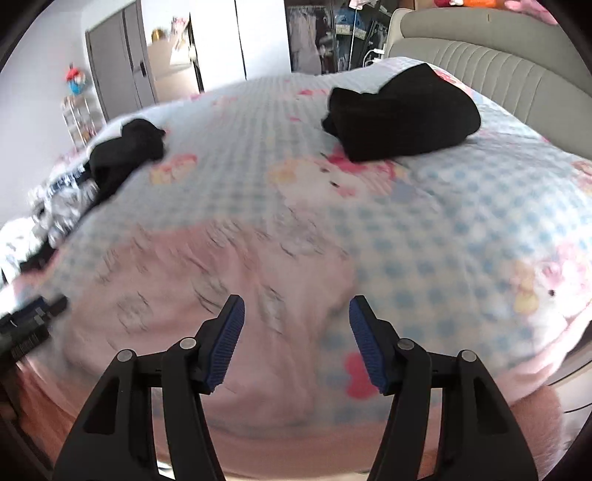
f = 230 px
Input: What's the length of the vector from the point at <273, 95> to the checked bedspread at <425, 207> in metres? Leave out the unit. Answer 'absent' if you can't see it.
Output: 0.769
Input: How do the point at <131, 323> and the point at <461, 134> compare, which is closer to the camera?
Output: point at <131, 323>
Input: Give a pixel on a folded black garment, and its distance along the optical axis in metres. Answer 'absent' if you can't see it.
Output: <403, 114>, 0.310 m
